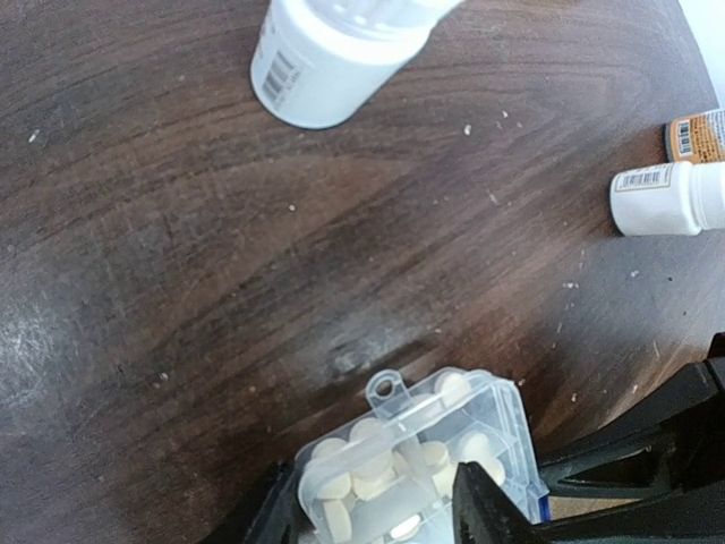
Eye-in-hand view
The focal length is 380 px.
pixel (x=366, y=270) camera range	10.5cm.
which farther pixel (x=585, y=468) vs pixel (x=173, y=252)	Pixel (x=585, y=468).
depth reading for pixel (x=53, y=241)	7.0cm.
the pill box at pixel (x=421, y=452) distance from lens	9.8cm.
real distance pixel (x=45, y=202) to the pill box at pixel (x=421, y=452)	11.9cm.
